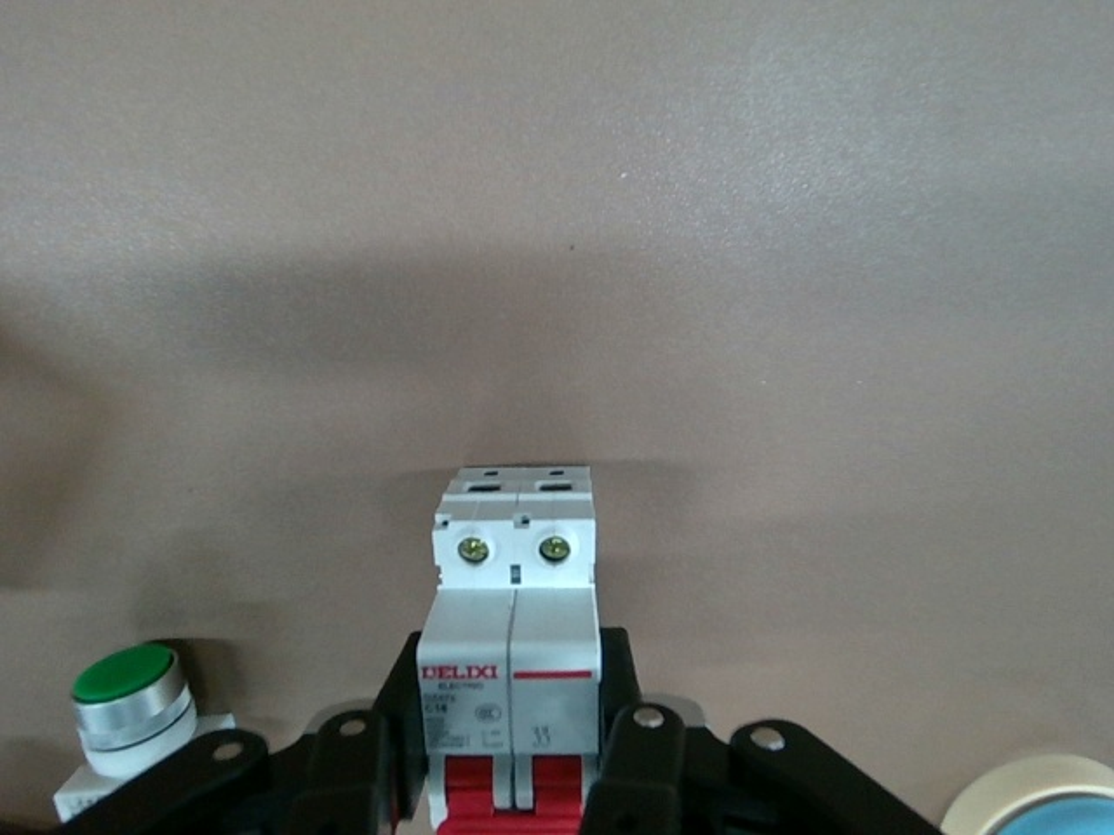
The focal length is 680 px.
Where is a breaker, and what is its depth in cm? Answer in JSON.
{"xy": [509, 651], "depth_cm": 13.4}
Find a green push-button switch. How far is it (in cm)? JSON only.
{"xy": [133, 668], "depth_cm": 19.5}
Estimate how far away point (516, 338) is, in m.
0.18
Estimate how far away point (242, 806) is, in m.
0.10
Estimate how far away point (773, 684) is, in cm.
20.8
